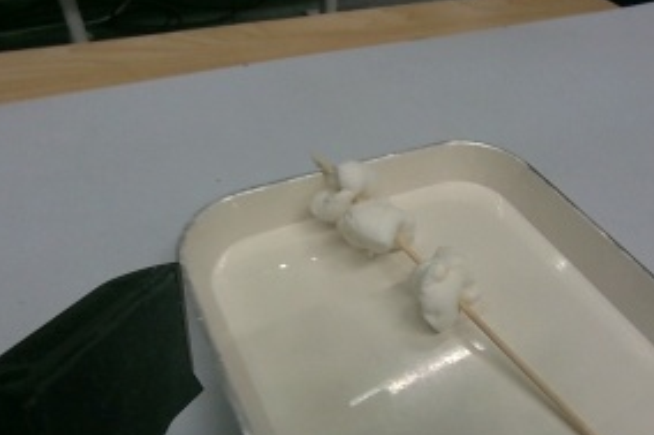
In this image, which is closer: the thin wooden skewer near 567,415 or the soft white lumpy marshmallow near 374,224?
That would be the thin wooden skewer.

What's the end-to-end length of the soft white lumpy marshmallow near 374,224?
It's 1.2 in long.

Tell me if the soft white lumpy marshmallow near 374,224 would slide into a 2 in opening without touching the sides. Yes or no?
Yes

